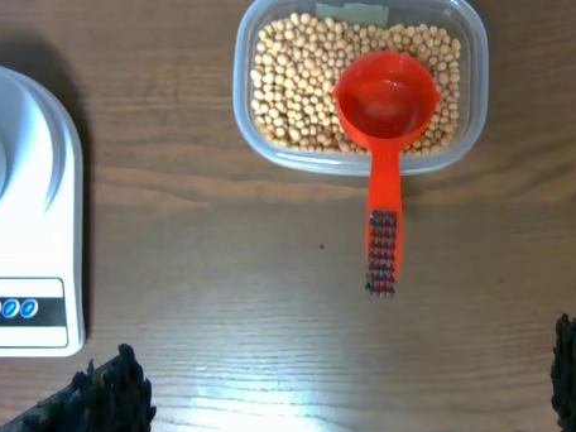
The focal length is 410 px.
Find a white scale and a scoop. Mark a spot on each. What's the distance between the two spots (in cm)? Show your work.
White scale: at (8, 307), depth ≈ 30.9 cm
Scoop: at (387, 96), depth ≈ 27.3 cm
Gap in the image plane ≈ 32.0 cm
Depth gap = 30.9 − 27.3 = 3.6 cm
Straight-line distance = √(gap in the image plane² + depth gap²) = √(32.0² + 3.6²) = 32.2 cm
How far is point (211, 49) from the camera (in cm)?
33.0
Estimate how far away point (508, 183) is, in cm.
32.6
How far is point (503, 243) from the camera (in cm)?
32.5
